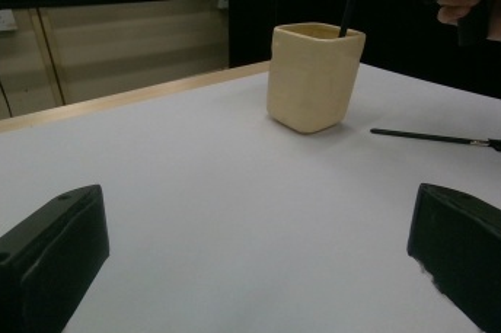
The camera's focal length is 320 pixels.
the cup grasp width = 4 inches
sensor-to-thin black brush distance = 15 inches
